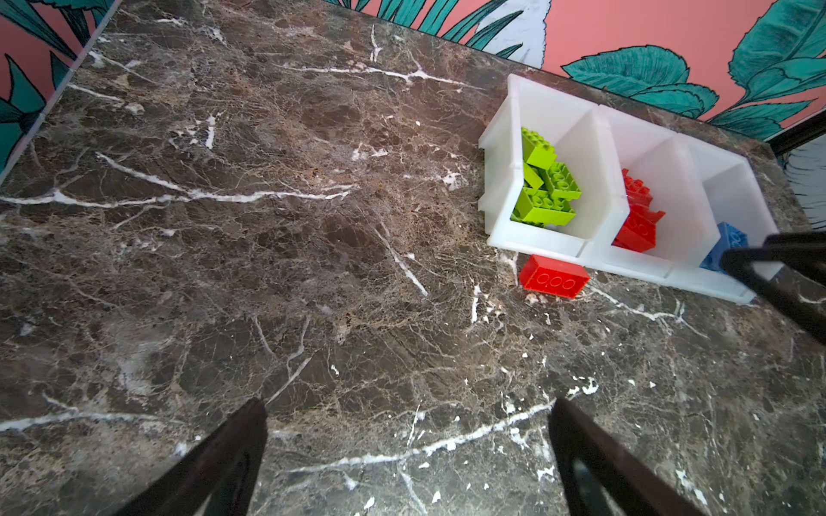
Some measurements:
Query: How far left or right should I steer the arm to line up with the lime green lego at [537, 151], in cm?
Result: 15.8 cm right, more or less.
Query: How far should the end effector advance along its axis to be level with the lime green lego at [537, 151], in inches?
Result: Approx. 11.2 in.
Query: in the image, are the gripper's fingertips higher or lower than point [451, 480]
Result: The gripper's fingertips are higher in the image.
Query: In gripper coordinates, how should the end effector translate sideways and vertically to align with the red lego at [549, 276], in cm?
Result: Move the gripper 15.6 cm right and 7.5 cm down.
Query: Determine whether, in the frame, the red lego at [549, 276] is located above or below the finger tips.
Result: The red lego at [549, 276] appears above the finger tips in the frame.
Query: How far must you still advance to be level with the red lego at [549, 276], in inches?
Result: 7.9 in from the fingertips.
